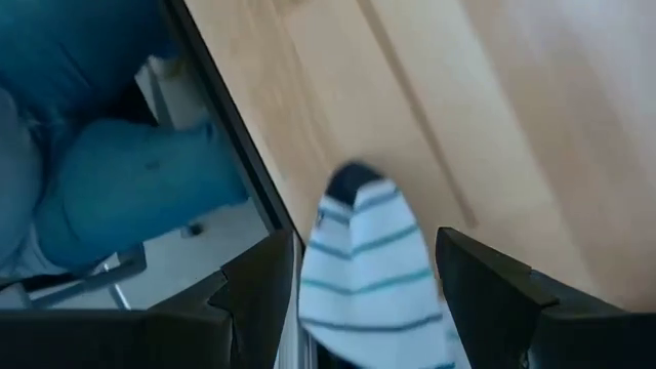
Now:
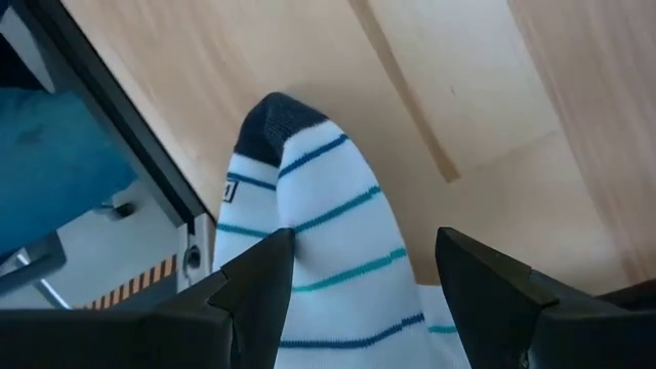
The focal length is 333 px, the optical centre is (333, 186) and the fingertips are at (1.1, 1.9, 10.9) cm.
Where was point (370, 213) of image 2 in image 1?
[410, 242]
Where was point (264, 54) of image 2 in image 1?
[349, 131]
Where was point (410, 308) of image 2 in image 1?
[432, 309]
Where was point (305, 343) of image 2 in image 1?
[360, 329]
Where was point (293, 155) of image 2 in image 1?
[362, 200]
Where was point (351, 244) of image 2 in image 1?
[396, 261]
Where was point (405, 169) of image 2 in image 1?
[439, 215]
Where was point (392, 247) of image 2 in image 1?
[420, 266]
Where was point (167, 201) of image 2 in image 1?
[269, 216]
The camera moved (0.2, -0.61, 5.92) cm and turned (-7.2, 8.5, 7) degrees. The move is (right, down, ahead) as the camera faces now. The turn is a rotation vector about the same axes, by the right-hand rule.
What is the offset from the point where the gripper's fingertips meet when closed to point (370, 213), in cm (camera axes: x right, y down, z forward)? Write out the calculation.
Match in image 1: (410, 242)
Lens distortion: small
Without the rotation = (410, 242) rotated by (7.2, -8.5, -7) degrees = (362, 192)
Disparity in y = 192 - 213 = -21 px
Pixels from centre = 192 - 186 = 6 px
Depth = (focal length × move down - pixels from centre × move ahead) / disparity = (333 × (-0.61) - 6 × 5.92) / (-21) = (-203.13 - 35.52) / (-21) = -238.65 / (-21) = 11.4 cm
Right of the camera = (x - centre x) × depth / focal length = (370 - 333) × 11.4 / 333 = 1.3 cm
Down from the camera = (y - centre y) × depth / focal length = (213 - 186) × 11.4 / 333 = 0.9 cm
Offset = (right, down, depth) - fingertips = (1.3, 0.9, 11.4) - (1.1, 1.9, 10.9) = (0.2, -1.0, 0.5) cm
Would the fingertips close on that exact spot? maybe
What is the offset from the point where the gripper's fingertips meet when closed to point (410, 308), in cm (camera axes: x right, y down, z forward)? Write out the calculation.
Match in image 1: (432, 309)
Lens distortion: small
Without the rotation = (432, 309) rotated by (7.2, -8.5, -7) degrees = (388, 251)
Disparity in y = 251 - 308 = -57 px
Pixels from centre = 251 - 186 = 65 px
Depth = (focal length × move down - pixels from centre × move ahead) / disparity = (333 × (-0.61) - 65 × 5.92) / (-57) = (-203.13 - 384.8) / (-57) = -587.93 / (-57) = 10.3 cm
Right of the camera = (x - centre x) × depth / focal length = (410 - 333) × 10.3 / 333 = 2.4 cm
Down from the camera = (y - centre y) × depth / focal length = (308 - 186) × 10.3 / 333 = 3.8 cm
Offset = (right, down, depth) - fingertips = (2.4, 3.8, 10.3) - (1.1, 1.9, 10.9) = (1.3, 1.9, -0.6) cm
Would the fingertips close on that exact spot? maybe
